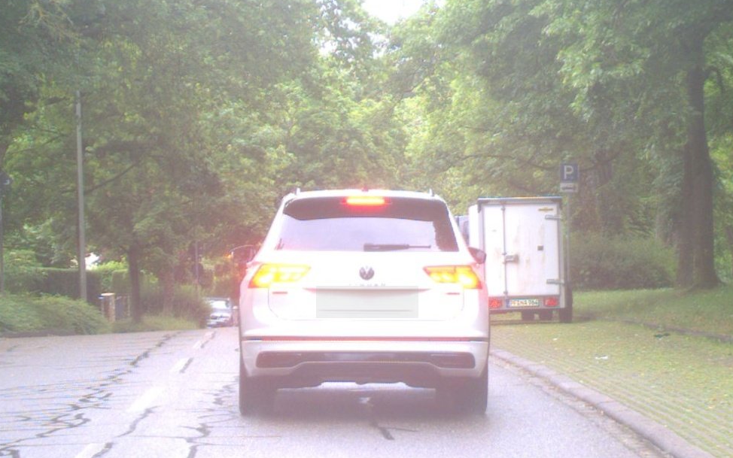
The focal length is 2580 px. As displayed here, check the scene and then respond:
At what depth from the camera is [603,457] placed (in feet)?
52.1

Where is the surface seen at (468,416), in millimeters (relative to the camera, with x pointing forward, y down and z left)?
(18298, 1319, -722)

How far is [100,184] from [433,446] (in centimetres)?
6067

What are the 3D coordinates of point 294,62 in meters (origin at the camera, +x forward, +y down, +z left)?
(52.08, -3.34, 1.44)

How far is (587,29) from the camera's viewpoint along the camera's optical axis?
27.8 m

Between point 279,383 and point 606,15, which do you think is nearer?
point 279,383

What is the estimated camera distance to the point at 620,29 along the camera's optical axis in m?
27.7

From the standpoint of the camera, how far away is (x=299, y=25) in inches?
2012

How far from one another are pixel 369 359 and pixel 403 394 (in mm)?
335

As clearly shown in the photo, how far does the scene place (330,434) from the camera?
17190mm

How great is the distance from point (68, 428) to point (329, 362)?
6.26 feet

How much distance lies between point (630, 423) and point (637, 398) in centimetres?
206

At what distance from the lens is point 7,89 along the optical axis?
151 ft

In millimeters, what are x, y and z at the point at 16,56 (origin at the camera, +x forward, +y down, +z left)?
(46018, -3055, 6195)

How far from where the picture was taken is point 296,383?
18.1 m

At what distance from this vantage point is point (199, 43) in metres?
60.6

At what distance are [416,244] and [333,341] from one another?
2.87ft

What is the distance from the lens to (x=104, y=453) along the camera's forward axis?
15.7 meters

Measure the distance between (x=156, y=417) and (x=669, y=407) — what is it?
12.5 feet
